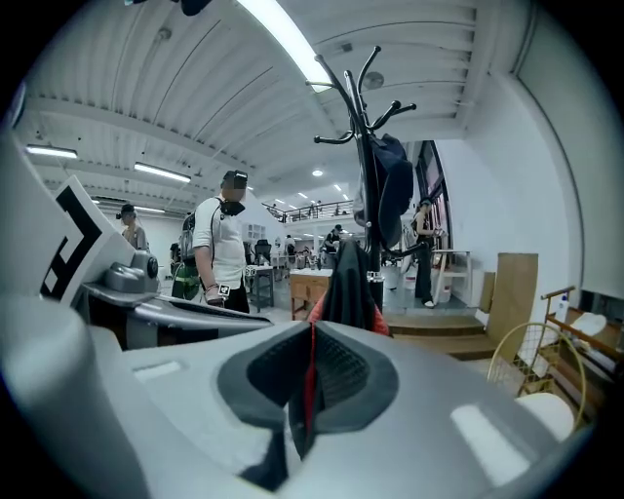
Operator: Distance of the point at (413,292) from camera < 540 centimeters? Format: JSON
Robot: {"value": true}
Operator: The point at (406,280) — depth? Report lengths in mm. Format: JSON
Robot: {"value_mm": 2543}
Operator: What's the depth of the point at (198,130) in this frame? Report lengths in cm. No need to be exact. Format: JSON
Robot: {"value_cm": 150}
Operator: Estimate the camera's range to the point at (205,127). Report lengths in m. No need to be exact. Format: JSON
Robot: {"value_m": 1.48}
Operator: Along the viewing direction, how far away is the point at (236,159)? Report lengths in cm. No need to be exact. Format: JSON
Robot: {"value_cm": 238}
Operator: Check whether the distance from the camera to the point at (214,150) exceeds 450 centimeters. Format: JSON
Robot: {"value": false}
